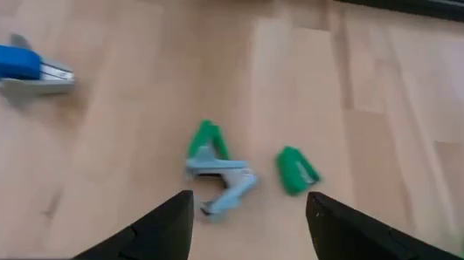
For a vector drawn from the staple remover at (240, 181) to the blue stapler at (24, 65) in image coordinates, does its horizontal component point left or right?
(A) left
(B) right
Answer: (A) left
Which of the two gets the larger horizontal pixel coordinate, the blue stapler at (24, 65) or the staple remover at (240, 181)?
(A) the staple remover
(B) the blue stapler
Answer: (A) the staple remover
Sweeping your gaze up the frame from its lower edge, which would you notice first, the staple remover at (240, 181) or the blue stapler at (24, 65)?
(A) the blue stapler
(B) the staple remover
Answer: (B) the staple remover
